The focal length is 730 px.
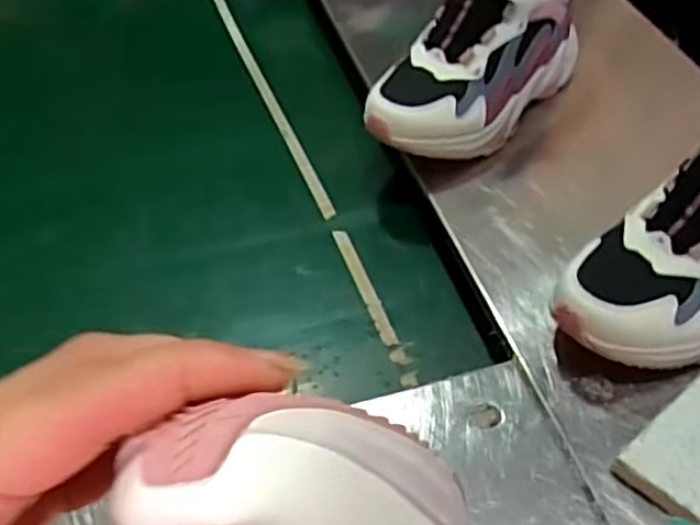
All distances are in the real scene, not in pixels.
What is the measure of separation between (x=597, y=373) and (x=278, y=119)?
393 millimetres

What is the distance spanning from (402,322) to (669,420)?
0.198 metres

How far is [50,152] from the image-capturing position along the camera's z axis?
1.092 m

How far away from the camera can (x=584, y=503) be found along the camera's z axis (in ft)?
1.272

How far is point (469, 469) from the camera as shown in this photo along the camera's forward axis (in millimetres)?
405

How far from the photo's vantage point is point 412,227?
1.952 feet

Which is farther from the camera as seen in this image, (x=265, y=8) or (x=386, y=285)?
(x=265, y=8)

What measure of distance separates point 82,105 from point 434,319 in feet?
2.473

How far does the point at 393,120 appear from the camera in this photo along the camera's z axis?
565mm

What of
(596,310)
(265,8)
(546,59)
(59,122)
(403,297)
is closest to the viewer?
(596,310)

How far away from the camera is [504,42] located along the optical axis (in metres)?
0.578

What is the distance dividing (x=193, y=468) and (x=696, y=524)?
31.9 cm

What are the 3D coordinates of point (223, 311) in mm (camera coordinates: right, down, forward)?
(-93, 37, 542)

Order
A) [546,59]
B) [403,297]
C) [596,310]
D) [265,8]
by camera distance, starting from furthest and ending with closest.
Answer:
[265,8], [546,59], [403,297], [596,310]

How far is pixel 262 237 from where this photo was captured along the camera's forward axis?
596mm

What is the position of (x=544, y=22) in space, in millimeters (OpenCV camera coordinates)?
(155, -189, 596)

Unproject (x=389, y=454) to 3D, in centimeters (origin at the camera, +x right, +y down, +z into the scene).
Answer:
(0.9, 4.5, 16.8)

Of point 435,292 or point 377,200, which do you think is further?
point 377,200

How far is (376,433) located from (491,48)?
0.466 metres

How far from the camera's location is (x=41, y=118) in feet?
3.531

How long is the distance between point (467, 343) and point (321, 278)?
0.126 m

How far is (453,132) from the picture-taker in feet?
1.875

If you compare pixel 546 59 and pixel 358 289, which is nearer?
pixel 358 289
